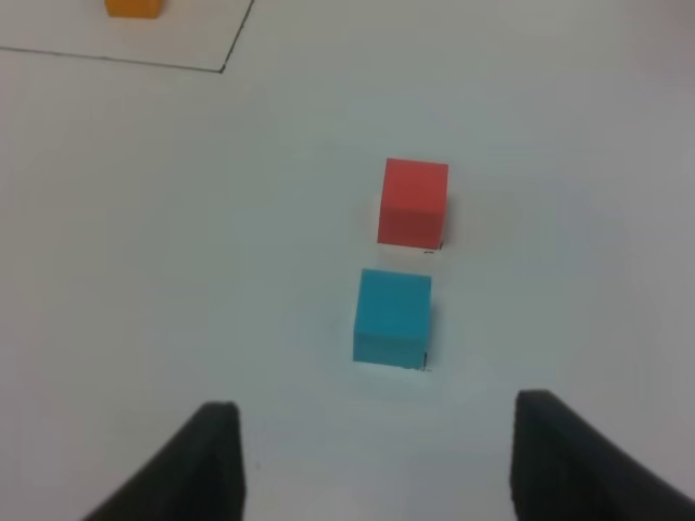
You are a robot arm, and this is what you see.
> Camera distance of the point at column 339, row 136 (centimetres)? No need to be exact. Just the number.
50
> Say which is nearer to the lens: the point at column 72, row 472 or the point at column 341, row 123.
point at column 72, row 472
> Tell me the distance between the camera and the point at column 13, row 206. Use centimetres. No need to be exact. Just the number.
45
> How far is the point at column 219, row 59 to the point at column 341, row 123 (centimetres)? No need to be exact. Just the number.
12
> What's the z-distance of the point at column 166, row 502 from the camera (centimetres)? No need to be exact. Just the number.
11
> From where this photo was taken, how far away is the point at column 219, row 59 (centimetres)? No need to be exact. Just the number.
54
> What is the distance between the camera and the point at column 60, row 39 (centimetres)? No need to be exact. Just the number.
55
